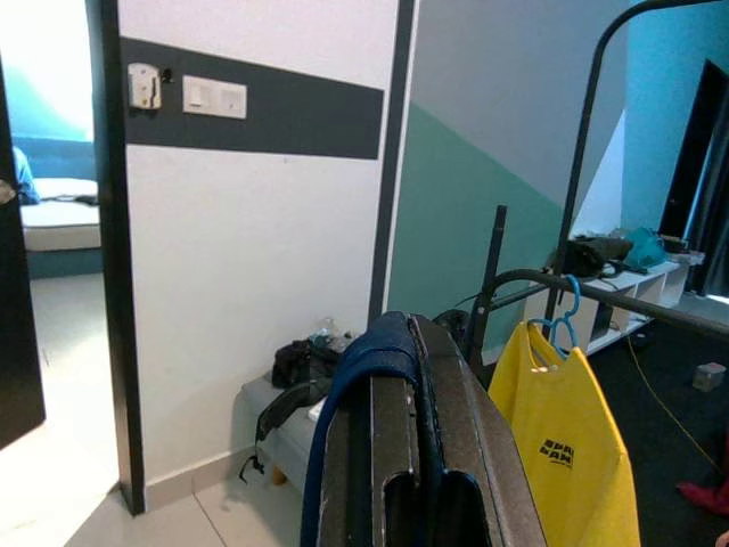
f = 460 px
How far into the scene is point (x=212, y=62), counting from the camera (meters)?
1.002 meters

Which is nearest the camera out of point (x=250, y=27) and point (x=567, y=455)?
point (x=567, y=455)

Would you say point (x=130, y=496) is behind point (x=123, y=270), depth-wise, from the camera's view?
yes

